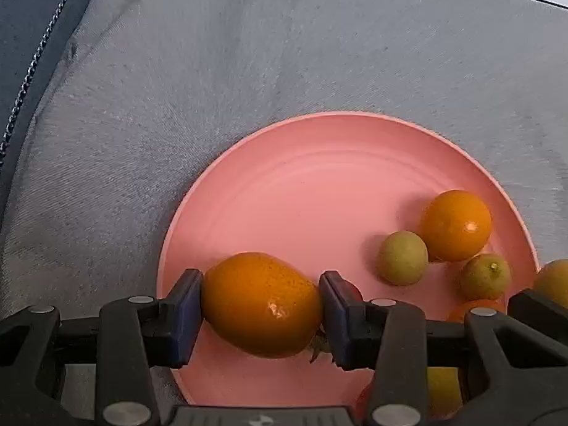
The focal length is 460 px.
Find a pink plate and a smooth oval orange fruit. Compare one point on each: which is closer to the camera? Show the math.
Pink plate: pixel (312, 192), depth: about 24.9 cm
Smooth oval orange fruit: pixel (257, 301), depth: about 12.7 cm
Depths: 12.7 < 24.9
Closer to the camera: smooth oval orange fruit
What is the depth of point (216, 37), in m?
0.308
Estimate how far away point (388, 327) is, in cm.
9.1
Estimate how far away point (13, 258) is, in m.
0.204
